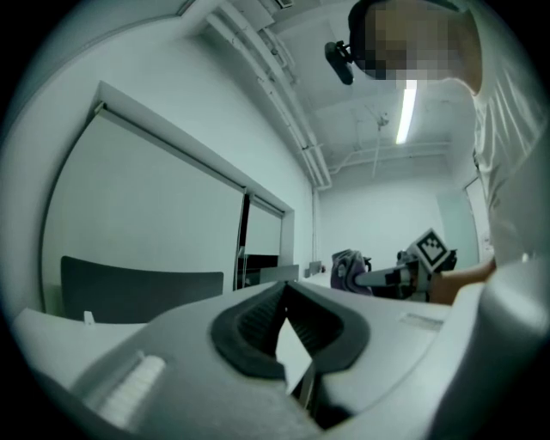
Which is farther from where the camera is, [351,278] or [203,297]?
[203,297]

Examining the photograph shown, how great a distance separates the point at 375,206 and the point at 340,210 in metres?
0.785

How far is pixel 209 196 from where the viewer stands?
90.7 cm

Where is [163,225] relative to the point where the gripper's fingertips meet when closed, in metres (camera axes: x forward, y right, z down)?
(0.499, -0.696, -0.013)

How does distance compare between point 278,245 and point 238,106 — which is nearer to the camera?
point 238,106

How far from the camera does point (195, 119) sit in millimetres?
653

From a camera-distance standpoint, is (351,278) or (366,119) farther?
(366,119)

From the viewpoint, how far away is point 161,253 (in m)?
0.581

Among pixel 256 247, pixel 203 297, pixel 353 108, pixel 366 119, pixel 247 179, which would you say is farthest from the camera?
pixel 366 119

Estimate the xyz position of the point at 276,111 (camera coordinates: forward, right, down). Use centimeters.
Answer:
(166.7, -7.2, -166.7)

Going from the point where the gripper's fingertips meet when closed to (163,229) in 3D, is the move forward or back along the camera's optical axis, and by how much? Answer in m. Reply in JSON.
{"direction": "forward", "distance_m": 0.497}

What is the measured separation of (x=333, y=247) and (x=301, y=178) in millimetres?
1648

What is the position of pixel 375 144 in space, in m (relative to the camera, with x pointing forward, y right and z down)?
(2.423, 2.228, -1.756)

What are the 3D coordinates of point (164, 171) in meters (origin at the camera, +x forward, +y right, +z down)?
(0.619, -0.721, -0.294)

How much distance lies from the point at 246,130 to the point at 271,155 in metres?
0.463

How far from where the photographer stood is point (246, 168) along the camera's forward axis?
1.074m

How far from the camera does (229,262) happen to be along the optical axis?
1015mm

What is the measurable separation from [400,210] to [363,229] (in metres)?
0.951

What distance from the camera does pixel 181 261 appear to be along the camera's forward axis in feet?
2.227

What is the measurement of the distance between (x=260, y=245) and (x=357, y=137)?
2.971m

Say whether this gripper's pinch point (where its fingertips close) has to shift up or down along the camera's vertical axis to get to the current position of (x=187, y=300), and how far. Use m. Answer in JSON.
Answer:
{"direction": "down", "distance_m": 0.364}

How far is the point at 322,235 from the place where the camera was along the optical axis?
2932 millimetres

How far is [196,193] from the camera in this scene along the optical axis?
2.673 ft

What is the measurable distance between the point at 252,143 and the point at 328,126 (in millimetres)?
1943

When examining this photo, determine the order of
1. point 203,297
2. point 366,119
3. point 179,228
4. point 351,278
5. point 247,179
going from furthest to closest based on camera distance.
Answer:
1. point 366,119
2. point 247,179
3. point 179,228
4. point 203,297
5. point 351,278

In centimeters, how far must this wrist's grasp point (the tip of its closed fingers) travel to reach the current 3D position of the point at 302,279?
194.1

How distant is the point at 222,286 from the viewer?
0.705 metres
